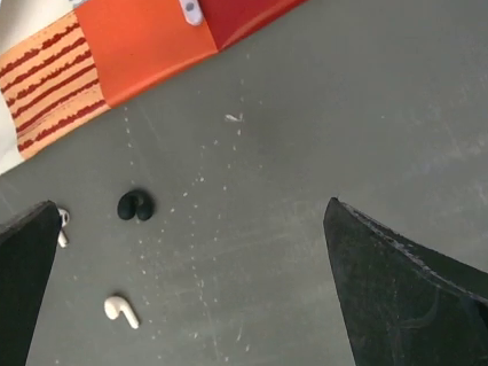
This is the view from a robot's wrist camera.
<question>Report fingertip-to-white earbud near x=115, y=305 range. Answer in inches. Roughly is fine. Reply in plain English.</question>
<answer>Measured at the fingertips, my distance to the white earbud near x=115, y=305 is 9 inches.</answer>
<question>Relative to the gripper, how far over to the left or right is the black earbud near x=135, y=203 (inches)? Roughly is fine. Reply in plain English.</question>
<answer>To be in line with the black earbud near x=135, y=203, the fingertips should slide 2 inches to the left.</answer>
<question>Tell me the along-axis distance from the gripper's tips to the black earbud near x=135, y=203. Answer in inches. Roughly is fine. Reply in plain English.</question>
<answer>The approach depth from the fingertips to the black earbud near x=135, y=203 is about 4 inches.</answer>
